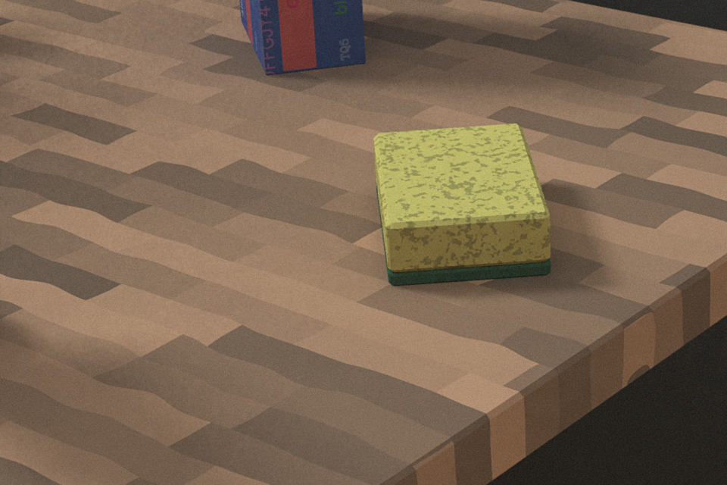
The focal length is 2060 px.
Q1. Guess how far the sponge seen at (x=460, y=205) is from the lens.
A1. 873 millimetres

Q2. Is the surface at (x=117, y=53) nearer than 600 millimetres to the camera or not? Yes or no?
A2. No

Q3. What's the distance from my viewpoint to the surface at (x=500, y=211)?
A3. 865 millimetres

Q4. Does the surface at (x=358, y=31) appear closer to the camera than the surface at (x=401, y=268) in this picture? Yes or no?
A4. No

